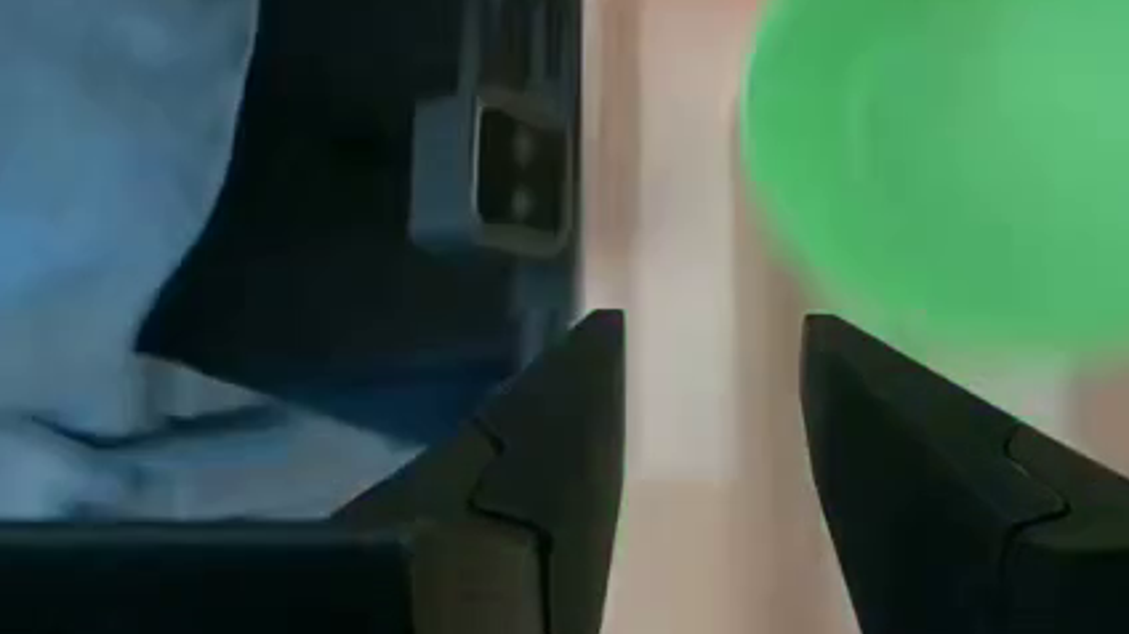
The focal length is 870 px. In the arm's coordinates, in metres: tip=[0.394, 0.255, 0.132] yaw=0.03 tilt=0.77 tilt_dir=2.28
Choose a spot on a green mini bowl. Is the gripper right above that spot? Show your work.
Green mini bowl: at (1050, 70)
Spot straight below the gripper: (946, 371)
Error right in the picture ≈ 0.031 m
Error up in the picture ≈ 0.074 m
Picture right, in the arm's axes = (cos(yaw), sin(yaw)) = (cos(0.03), sin(0.03)) = (1.000, 0.030)
Picture up, in the arm's axes = (-sin(yaw), cos(yaw)) = (-0.030, 1.000)
Move = error right × picture right + error up × picture up = 0.031 × (1.000, 0.030) + 0.074 × (-0.030, 1.000) = (0.029, 0.075) m
Target = tip + move = (0.394, 0.255) + (0.029, 0.075) = (0.423, 0.330) m
Distance to move = √(0.029² + 0.075²) = 0.080 m
Lined up (within 0.02 m)? 0.080 ≥ 0.02, so no
